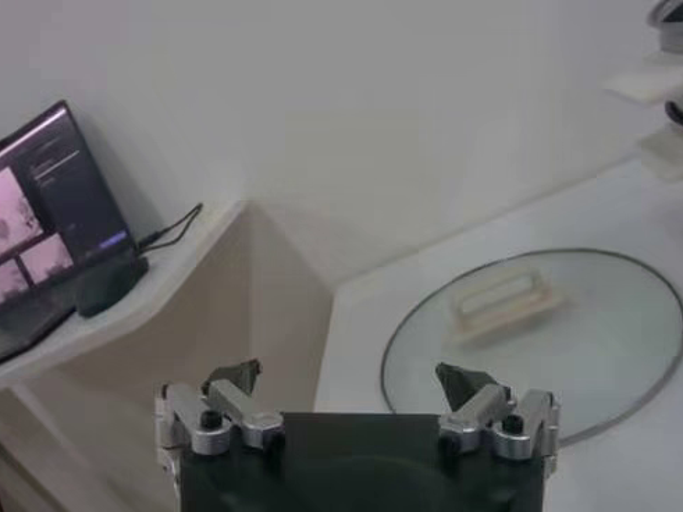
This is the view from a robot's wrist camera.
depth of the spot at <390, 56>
around 0.615 meters
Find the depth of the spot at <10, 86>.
around 0.689 meters
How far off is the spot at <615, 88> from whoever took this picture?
around 0.336 meters
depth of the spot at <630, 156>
around 0.633 meters
